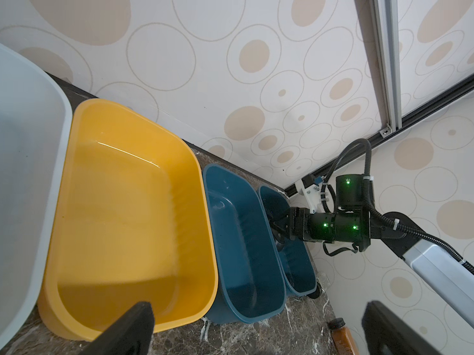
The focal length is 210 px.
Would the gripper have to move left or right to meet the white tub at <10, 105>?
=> Easy: left.
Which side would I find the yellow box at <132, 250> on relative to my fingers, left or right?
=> Left, as far as I can tell.
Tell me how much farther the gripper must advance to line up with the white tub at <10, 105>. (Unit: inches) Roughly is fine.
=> 6 in along the approach axis.
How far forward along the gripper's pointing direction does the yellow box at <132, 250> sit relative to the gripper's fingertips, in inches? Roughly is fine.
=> About 5 in along the axis.
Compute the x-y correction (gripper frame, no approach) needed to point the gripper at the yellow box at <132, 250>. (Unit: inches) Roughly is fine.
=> Move the gripper 6 in to the left and 4 in down.
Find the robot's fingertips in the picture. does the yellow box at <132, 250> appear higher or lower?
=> In the picture, the yellow box at <132, 250> appears higher than the robot's fingertips.
